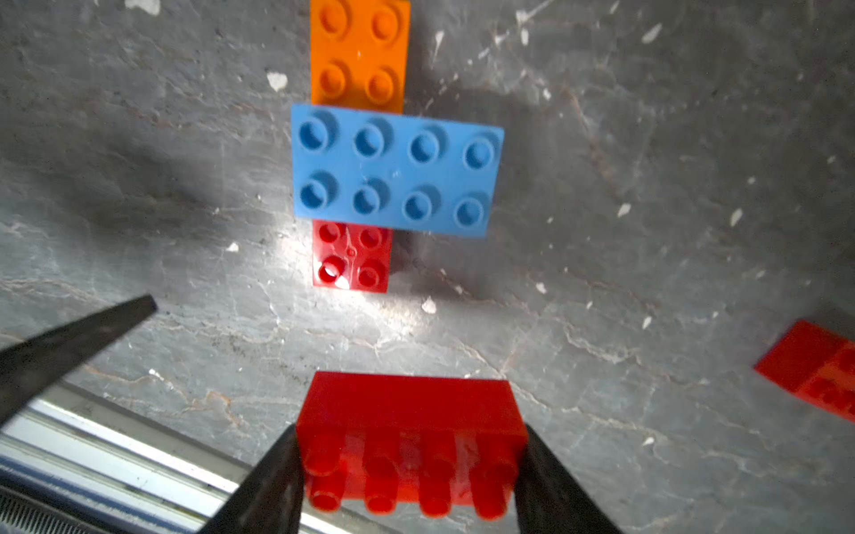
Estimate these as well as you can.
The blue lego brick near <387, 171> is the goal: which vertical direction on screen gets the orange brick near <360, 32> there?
down

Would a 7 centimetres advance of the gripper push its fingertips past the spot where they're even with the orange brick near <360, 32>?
yes

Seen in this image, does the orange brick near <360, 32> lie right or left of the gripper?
left

